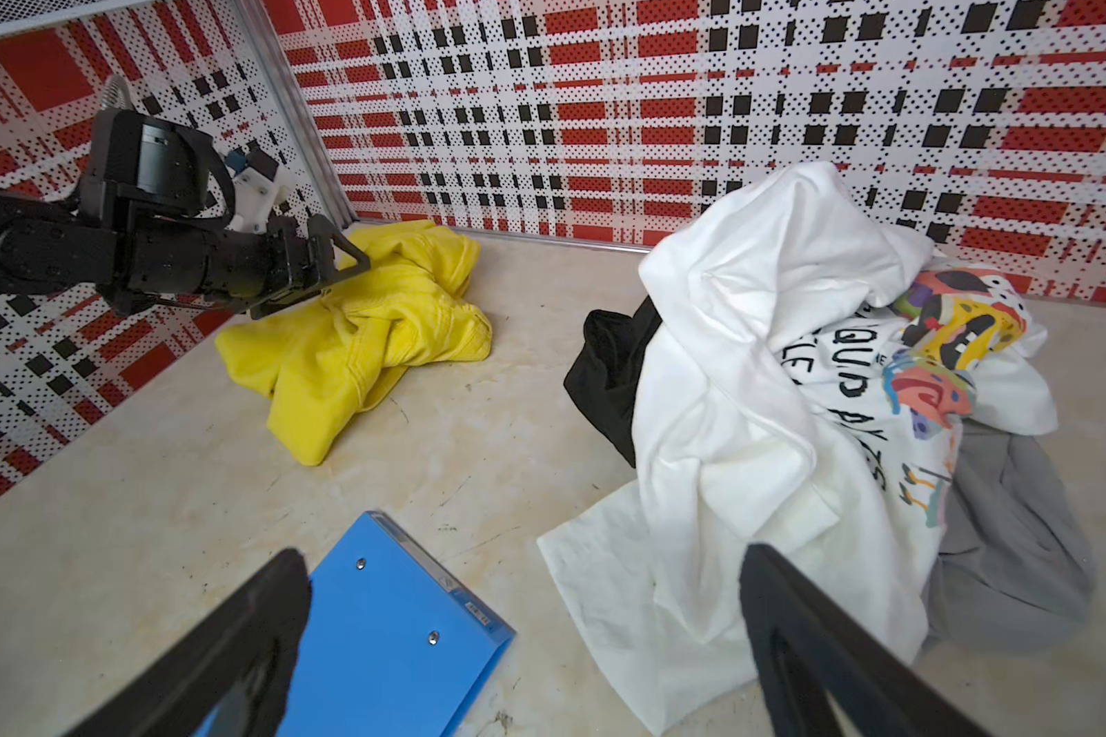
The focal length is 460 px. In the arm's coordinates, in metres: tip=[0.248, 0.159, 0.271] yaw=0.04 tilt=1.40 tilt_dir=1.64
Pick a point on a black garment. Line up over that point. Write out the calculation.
Black garment: pixel (601, 379)
Going straight down, the gripper lands: below the image
Gap right in the image ≈ 0.033 m
Gap up in the image ≈ 0.200 m
Image right, in the arm's axes = (cos(yaw), sin(yaw)) = (cos(0.04), sin(0.04)) = (0.999, 0.040)
Image up, in the arm's axes = (-sin(yaw), cos(yaw)) = (-0.040, 0.999)
Move = gap right × image right + gap up × image up = 0.033 × (0.999, 0.040) + 0.200 × (-0.040, 0.999) = (0.025, 0.201) m
Target = tip + move = (0.248, 0.159) + (0.025, 0.201) = (0.273, 0.360) m
Distance to move = √(0.025² + 0.201²) = 0.203 m
Lined up to begin with (within 0.02 m)? 0.203 ≥ 0.02, so no
